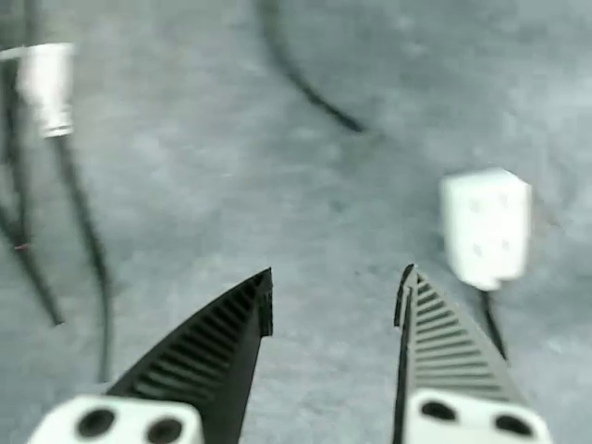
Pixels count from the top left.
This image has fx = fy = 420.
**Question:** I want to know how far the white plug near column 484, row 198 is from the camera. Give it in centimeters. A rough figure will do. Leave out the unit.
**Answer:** 19

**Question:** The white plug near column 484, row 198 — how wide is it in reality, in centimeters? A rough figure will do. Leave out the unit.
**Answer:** 4

